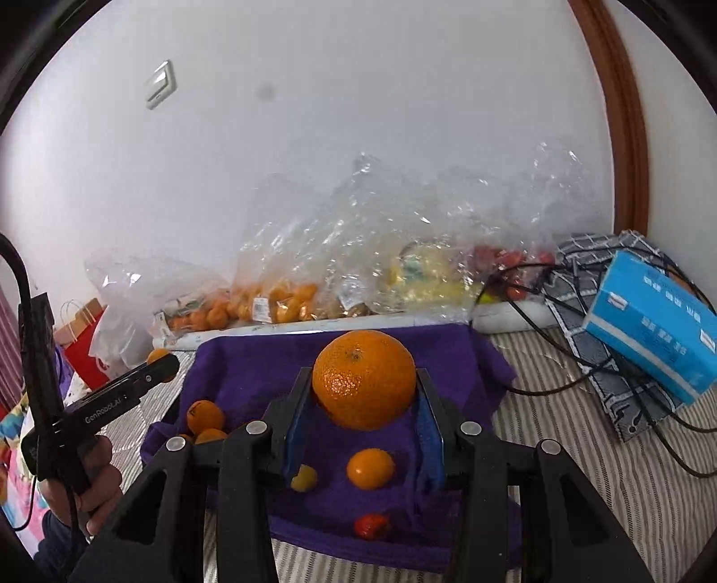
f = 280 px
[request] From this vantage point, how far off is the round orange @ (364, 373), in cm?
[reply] 9.8 cm.
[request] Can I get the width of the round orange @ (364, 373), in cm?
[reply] 4.0 cm.
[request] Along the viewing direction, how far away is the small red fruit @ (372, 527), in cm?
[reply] 13.3 cm.
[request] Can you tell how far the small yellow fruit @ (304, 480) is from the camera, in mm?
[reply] 178 mm.
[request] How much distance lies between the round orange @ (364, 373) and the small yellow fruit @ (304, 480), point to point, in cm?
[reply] 14.3 cm.
